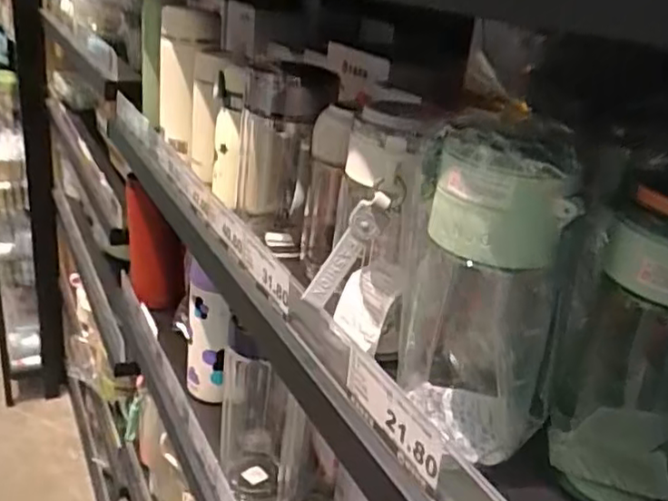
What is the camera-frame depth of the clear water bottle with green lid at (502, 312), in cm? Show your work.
Edge pixels: (523, 120), (483, 465)
True span parallel to the image plane ≈ 17.8 cm
Span in pixels = sqrt((523 - 483)^2 + (465 - 120)^2) = 347 px
Focal length ≈ 650 px
Depth = focal length * true span / span in pixels = 650 * 17.8 / 347 = 33.3 cm
